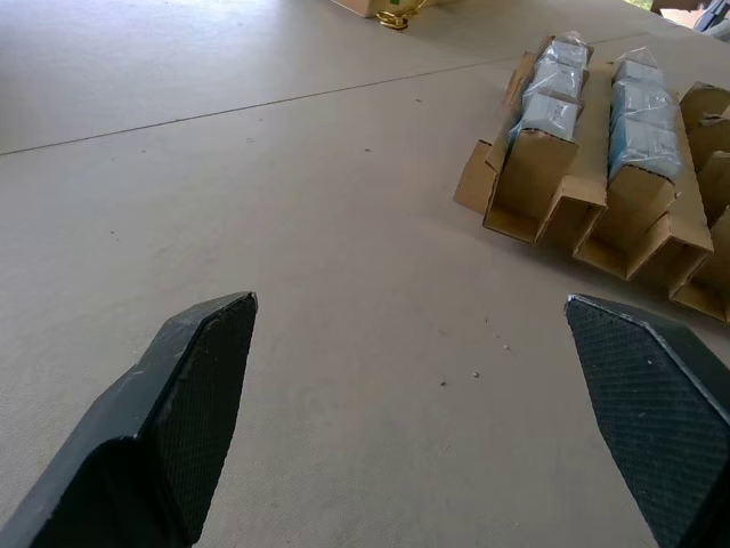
Query: For this image, determine the depth of the point at x=276, y=188. (in inches) No need to be exact.
Result: 8
Query: The point at x=195, y=158 and the point at x=375, y=424: which one is nearer to the camera?
Result: point at x=375, y=424
Query: what is distance between the point at x=375, y=424 and the point at x=276, y=188
(in inches) No need to be exact.
Result: 5
Query: Does the camera see the point at x=227, y=401 at a greater distance than the point at x=492, y=19? True or false?
Result: False.
Query: Who's closer to the camera, the point at x=356, y=279 or the point at x=299, y=500?
Result: point at x=299, y=500
Query: If I drew a straight line from the point at x=299, y=500 to the point at x=227, y=401, how long would it be? (in inches) No need to be exact.
Result: 2
